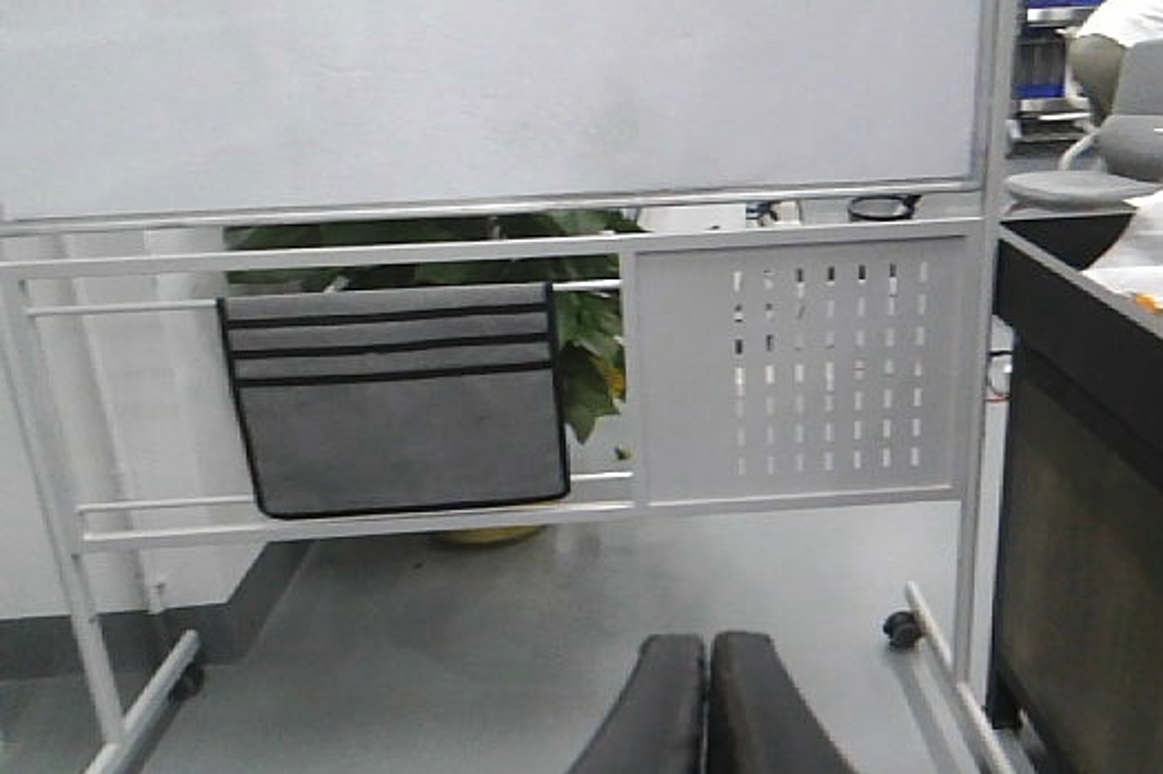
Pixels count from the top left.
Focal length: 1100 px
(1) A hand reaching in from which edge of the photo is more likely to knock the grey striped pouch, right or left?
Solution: left
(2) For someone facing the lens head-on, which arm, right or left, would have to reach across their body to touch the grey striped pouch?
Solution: left
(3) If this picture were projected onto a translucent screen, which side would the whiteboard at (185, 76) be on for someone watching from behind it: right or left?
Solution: right
